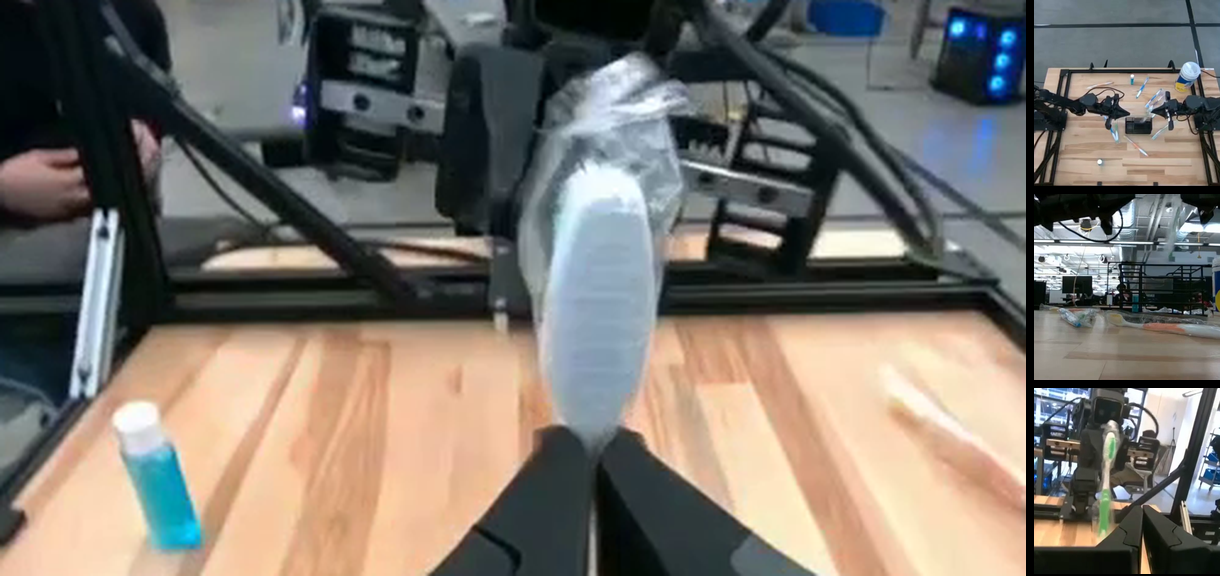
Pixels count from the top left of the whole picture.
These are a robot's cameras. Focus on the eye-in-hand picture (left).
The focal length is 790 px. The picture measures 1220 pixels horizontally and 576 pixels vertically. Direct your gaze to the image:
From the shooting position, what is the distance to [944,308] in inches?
27.10

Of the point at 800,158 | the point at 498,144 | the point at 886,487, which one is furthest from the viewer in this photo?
the point at 886,487

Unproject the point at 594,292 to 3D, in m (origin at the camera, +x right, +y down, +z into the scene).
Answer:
(0.009, 0.001, 0.091)

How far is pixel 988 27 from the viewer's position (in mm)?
4463

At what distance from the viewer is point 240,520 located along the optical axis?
472 mm

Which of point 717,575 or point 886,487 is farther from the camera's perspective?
point 886,487

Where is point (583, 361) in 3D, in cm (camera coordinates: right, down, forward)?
(0.8, 0.9, 9.4)

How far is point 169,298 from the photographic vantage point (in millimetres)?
690

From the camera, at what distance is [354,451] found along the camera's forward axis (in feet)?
1.743

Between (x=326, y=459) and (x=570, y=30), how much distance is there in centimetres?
35.0

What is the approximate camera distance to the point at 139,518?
1.560 feet

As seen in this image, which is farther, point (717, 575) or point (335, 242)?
point (335, 242)

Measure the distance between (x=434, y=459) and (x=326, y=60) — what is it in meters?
0.306

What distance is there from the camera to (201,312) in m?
0.690

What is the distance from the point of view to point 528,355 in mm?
639

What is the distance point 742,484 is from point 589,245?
0.443 meters

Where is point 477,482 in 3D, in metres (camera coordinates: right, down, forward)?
(-0.023, 0.124, 0.500)

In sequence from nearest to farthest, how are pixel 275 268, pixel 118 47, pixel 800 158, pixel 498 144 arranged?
1. pixel 498 144
2. pixel 800 158
3. pixel 118 47
4. pixel 275 268

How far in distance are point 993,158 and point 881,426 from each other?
13.099ft

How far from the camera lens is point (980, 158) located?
387.5cm

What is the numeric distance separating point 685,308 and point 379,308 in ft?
0.870

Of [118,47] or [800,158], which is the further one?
[118,47]

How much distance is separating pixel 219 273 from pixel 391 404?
0.861 ft
